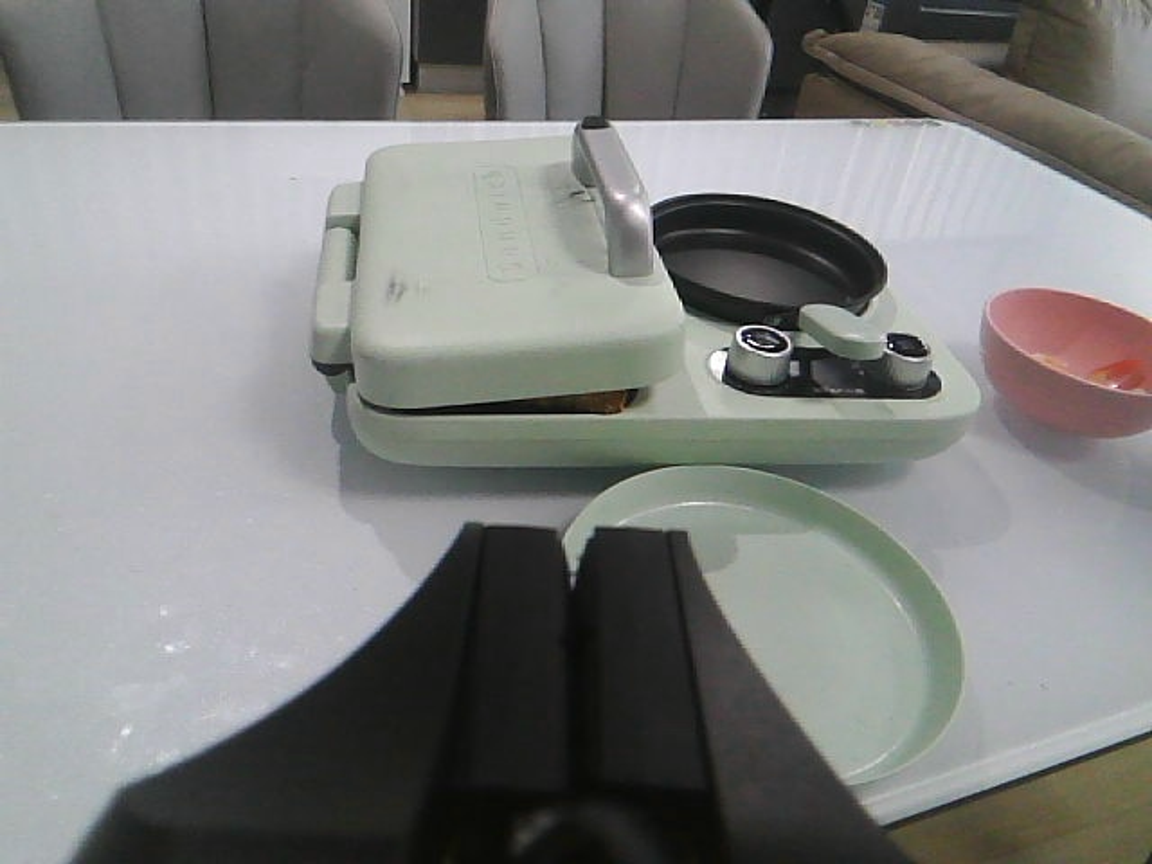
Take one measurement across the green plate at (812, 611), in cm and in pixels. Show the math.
Physical size ≈ 17.5 cm
Edge pixels: (635, 476), (948, 722)
Size in the image = √((948 - 635)² + (722 - 476)²) = 398 px
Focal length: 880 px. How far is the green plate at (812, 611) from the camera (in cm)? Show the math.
Depth = focal length · physical size / size in the image = 880 · 17.5 / 398 = 38.7 cm
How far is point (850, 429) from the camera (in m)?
0.462
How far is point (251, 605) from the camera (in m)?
0.391
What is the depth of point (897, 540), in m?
0.436
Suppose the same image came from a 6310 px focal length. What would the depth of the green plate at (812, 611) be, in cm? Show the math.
Depth = focal length · physical size / size in the image = 6310 · 17.5 / 398 = 277.4 cm
